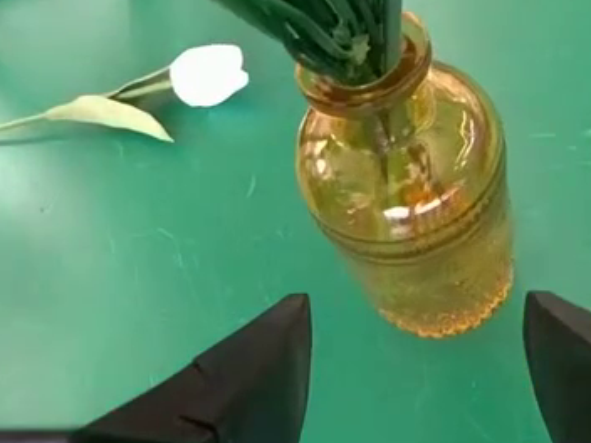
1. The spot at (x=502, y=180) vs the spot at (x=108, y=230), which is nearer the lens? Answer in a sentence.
The nearer one is the spot at (x=502, y=180).
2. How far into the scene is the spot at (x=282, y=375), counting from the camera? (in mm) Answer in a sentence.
The camera is 84 mm from the spot at (x=282, y=375).
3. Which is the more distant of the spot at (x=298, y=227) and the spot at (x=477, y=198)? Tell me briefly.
the spot at (x=298, y=227)
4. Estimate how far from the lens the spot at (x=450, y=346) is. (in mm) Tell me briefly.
Depth: 213 mm.
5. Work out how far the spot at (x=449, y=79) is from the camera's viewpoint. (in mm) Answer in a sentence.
The spot at (x=449, y=79) sits about 151 mm away.
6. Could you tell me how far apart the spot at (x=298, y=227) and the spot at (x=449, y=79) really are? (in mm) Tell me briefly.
approx 133 mm
